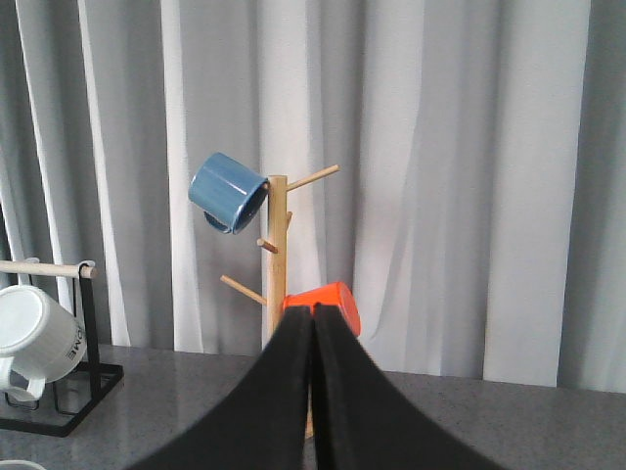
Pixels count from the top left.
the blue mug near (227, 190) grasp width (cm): 8.2
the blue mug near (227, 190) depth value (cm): 54.0
